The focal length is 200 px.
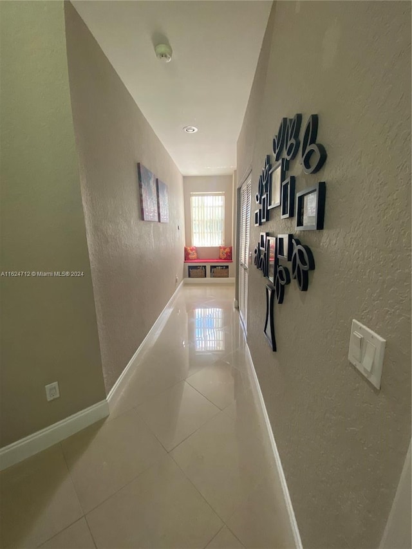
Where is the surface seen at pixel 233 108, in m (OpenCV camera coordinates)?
(0.32, -1.94, 2.39)

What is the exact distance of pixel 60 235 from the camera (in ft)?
4.19

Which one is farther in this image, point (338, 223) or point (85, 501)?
point (85, 501)

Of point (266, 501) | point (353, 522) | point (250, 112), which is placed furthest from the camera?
point (250, 112)

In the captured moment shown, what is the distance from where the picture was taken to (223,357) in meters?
2.32

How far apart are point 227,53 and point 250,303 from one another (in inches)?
87.7

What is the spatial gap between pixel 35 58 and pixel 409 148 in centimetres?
184

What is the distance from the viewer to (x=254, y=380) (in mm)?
1918

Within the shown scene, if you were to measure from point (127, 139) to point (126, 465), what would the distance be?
2656 mm

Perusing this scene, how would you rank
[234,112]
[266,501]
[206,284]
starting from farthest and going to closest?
1. [206,284]
2. [234,112]
3. [266,501]

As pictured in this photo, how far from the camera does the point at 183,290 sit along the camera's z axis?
200 inches

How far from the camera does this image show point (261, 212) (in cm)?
168

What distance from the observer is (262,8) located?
131cm

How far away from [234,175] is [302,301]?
5070 mm

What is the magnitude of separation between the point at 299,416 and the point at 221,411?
0.86 m

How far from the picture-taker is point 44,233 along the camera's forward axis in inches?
48.7

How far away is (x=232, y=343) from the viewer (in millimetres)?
2611

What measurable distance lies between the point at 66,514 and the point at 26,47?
97.3 inches

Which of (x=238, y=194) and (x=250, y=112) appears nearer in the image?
(x=250, y=112)

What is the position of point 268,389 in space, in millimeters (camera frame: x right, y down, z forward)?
(443, 813, 1443)

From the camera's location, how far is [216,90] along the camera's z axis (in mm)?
2082

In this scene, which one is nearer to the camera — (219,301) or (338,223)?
(338,223)

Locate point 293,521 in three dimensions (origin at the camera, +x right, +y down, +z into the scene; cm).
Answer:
(40, 114, 95)
